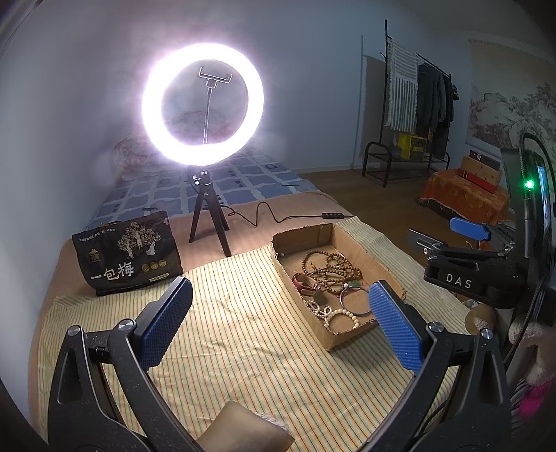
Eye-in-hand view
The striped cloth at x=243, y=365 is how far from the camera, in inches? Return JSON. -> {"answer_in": 10.5}
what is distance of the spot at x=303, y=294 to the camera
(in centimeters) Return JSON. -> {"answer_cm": 36.0}
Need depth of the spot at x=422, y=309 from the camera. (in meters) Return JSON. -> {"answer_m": 0.336}
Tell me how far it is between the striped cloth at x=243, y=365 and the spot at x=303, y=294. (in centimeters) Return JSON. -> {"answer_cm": 16.1}
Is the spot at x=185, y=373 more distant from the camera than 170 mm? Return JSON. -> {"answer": true}
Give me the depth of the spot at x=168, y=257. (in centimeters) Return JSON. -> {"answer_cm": 39.2}
